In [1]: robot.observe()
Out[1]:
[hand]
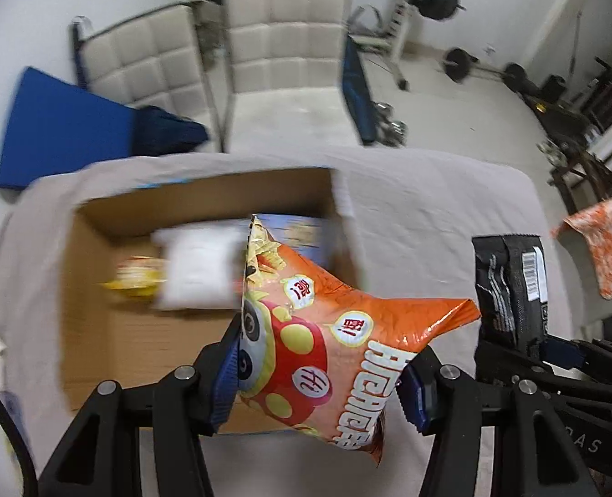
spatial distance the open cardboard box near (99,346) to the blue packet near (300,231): 307 millimetres.
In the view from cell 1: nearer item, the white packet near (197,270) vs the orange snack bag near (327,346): The orange snack bag.
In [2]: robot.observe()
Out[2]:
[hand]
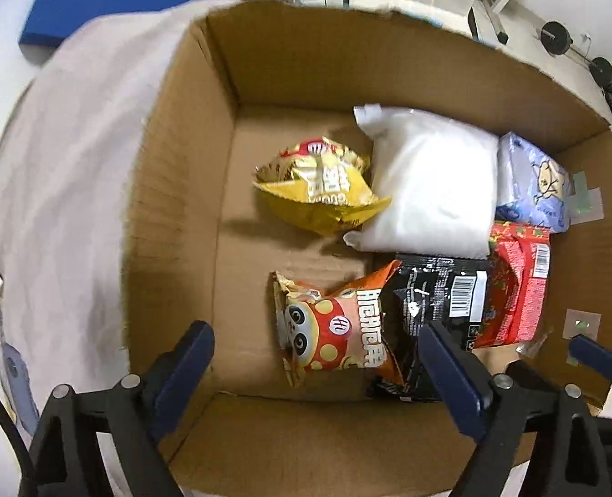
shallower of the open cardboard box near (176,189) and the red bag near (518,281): The open cardboard box.
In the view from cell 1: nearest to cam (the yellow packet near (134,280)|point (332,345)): Point (332,345).
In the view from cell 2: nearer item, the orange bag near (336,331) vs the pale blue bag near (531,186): The orange bag.
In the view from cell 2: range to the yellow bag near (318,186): 158 millimetres.
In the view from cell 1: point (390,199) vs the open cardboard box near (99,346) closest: The open cardboard box near (99,346).
